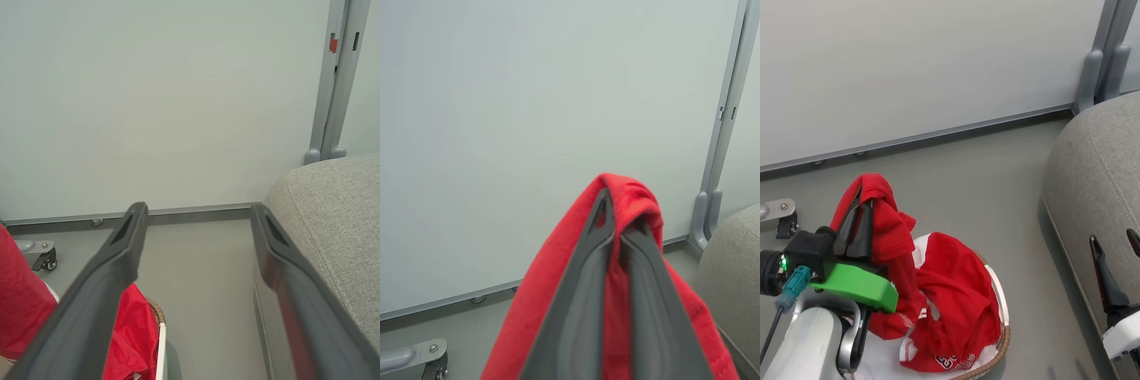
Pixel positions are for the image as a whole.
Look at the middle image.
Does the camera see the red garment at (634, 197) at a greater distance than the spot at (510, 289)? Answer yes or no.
no
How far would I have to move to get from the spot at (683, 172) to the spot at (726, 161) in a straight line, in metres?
0.167 metres
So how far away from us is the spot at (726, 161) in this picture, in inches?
28.8 inches
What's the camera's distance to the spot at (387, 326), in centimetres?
67.8 centimetres
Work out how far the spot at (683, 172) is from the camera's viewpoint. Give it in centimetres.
69.8 centimetres
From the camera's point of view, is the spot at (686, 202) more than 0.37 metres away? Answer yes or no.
yes
